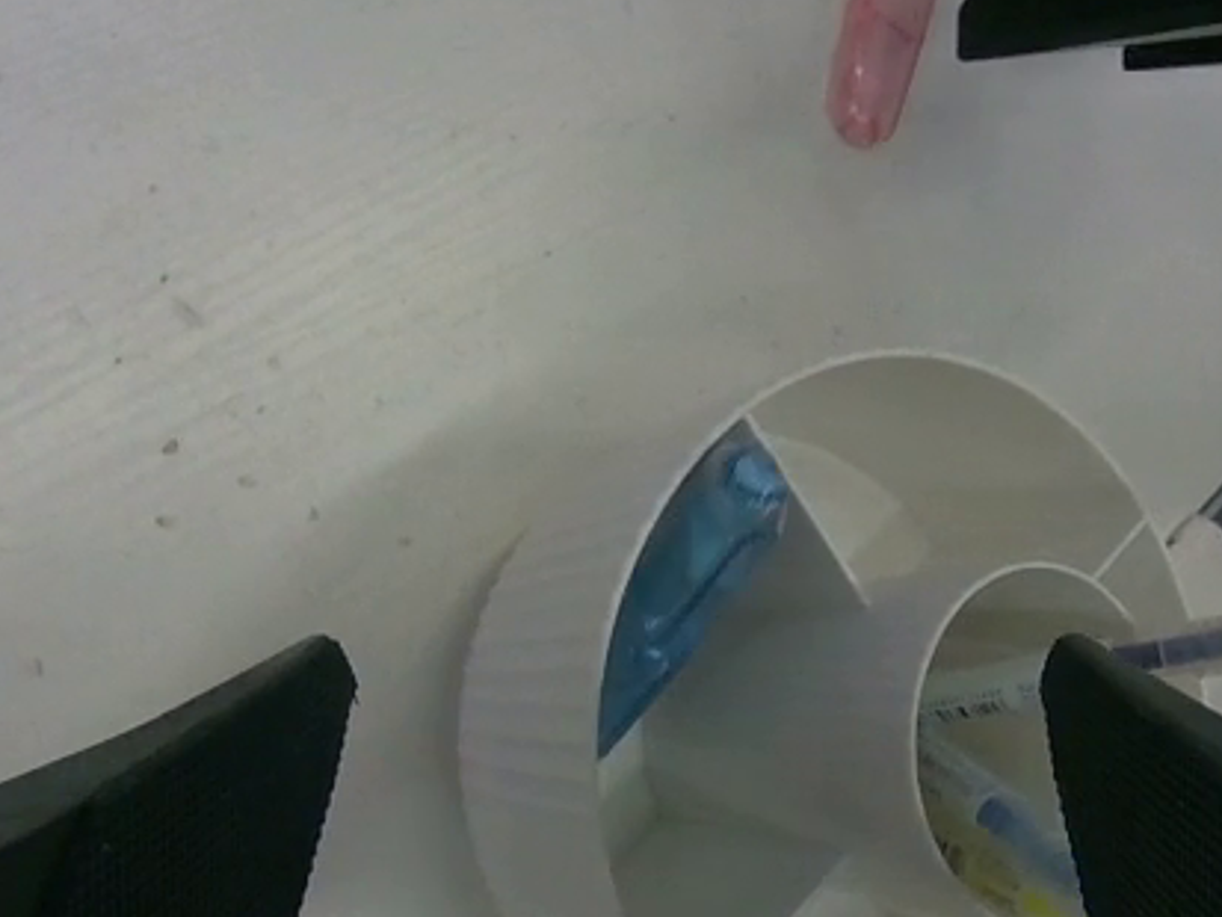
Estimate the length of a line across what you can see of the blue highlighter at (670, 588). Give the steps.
True span: about 1.7 cm
Opposite edges: (633, 562), (715, 620)
Apparent span = sqrt((715 - 633)^2 + (620 - 562)^2) = 100 px
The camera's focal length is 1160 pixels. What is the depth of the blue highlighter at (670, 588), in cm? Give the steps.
Depth = focal length * true span / apparent span = 1160 * 1.7 / 100 = 19.7 cm
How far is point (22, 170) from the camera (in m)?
0.230
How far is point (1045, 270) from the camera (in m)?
0.381
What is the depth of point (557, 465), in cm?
28.3
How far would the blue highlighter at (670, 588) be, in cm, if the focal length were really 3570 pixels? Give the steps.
Depth = focal length * true span / apparent span = 3570 * 1.7 / 100 = 60.7 cm
